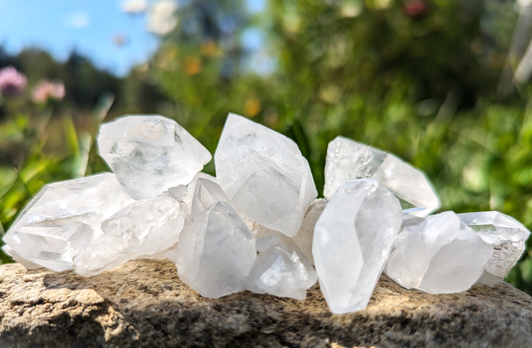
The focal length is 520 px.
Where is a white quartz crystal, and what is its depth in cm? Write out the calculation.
Position in the image: (355, 242)
Endpoints: (335, 313), (370, 178)
Size in pixels = √((370 - 335)² + (313 - 178)²) = 139 px
True size ≈ 4.1 cm
Depth = focal length · true size / size in pixels = 520 · 4.1 / 139 = 15.3 cm
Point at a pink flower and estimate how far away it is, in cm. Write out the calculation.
Position in the image: (48, 91)
Endpoints: (32, 96), (64, 87)
Size in pixels = √((64 - 32)² + (96 - 87)²) = 33 px
True size ≈ 2.4 cm
Depth = focal length · true size / size in pixels = 520 · 2.4 / 33 = 37.8 cm
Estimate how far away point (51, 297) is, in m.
0.162
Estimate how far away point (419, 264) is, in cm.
16.0
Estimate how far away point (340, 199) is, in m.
0.159
